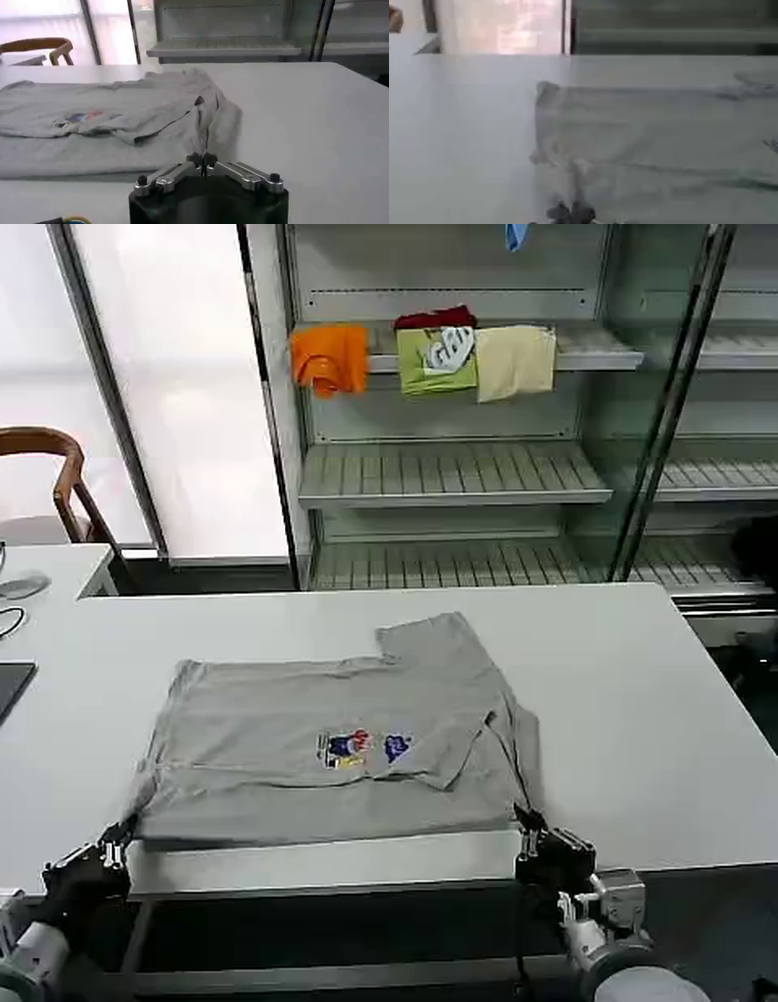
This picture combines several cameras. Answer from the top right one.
Question: Distance between the shirt at (701,143) and the point at (507,40) please
[1] 61.7 in
[2] 30.7 in
Answer: 1

Question: What is the true 3D distance from the point at (420,76) to the point at (637,166)?
[1] 10.5 in
[2] 24.6 in
[3] 16.1 in
Answer: 3

Question: Does the shirt at (701,143) appear closer to the camera than the point at (637,166) in this picture?
[1] No
[2] Yes
Answer: 1

Question: Which object lies further away from the lens, the point at (507,40) or the point at (775,207)?
[1] the point at (507,40)
[2] the point at (775,207)
Answer: 1

